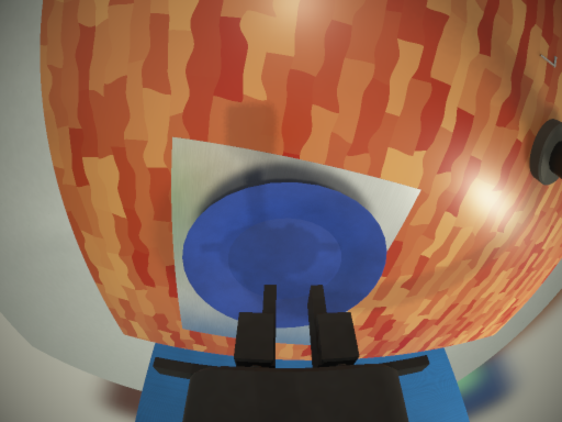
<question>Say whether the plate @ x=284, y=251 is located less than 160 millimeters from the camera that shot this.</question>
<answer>no</answer>
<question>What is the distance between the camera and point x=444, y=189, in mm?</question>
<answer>237 millimeters</answer>
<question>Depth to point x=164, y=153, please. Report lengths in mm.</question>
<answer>212 millimeters</answer>
